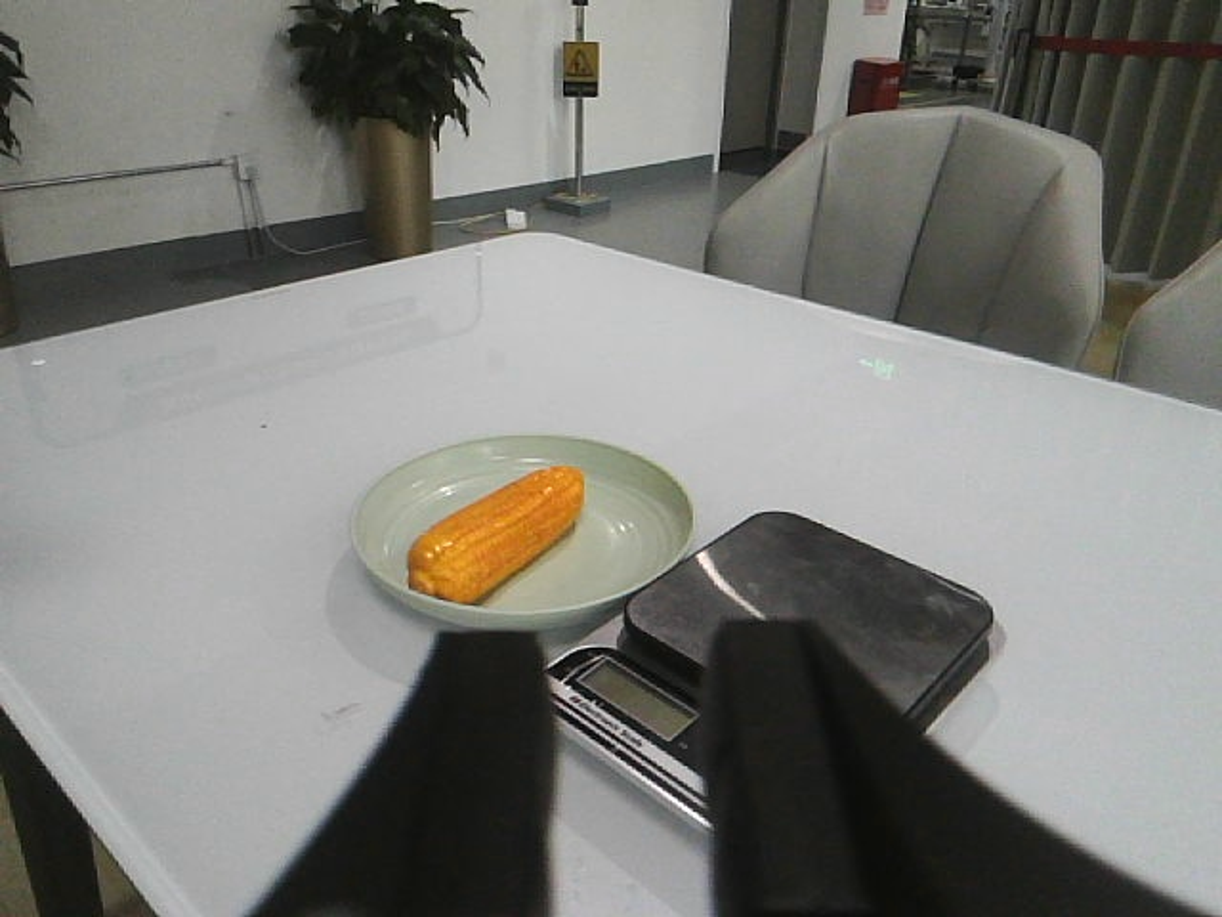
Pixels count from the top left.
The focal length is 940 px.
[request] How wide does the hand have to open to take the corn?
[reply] About 4.4 centimetres across.
